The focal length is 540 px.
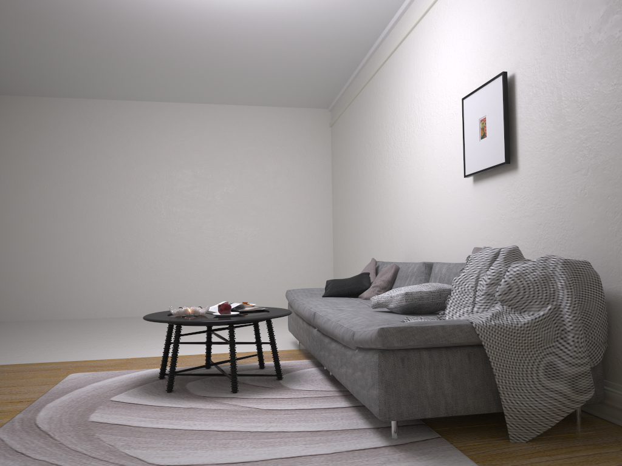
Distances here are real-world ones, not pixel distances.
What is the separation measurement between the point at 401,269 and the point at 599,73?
7.17ft

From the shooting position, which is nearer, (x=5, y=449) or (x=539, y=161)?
(x=5, y=449)

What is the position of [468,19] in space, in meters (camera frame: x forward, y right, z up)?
(3.92, 0.99, 1.56)

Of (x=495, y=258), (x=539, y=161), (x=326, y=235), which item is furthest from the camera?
(x=326, y=235)

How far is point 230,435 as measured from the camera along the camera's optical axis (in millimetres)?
2358

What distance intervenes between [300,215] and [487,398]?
6362mm

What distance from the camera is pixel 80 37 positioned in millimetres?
5759

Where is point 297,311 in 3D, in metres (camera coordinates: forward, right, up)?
(4.34, -0.28, -0.63)

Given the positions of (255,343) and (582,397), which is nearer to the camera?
(582,397)

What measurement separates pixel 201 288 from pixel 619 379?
21.5 feet

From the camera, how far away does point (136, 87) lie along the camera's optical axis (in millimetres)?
7418

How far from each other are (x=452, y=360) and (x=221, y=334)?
3.99m

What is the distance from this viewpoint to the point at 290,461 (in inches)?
80.6

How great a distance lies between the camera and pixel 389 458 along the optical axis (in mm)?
2060

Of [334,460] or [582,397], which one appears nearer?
[334,460]

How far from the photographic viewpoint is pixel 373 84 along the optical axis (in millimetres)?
6284

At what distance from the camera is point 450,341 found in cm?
224

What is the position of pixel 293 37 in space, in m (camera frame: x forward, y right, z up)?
(5.86, -0.42, 2.14)

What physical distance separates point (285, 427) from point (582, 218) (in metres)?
1.78

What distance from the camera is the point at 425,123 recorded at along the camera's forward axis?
186 inches

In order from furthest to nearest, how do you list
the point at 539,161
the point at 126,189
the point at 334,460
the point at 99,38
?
the point at 126,189 → the point at 99,38 → the point at 539,161 → the point at 334,460

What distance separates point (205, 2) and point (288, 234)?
4.07 metres

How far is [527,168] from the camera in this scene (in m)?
3.18
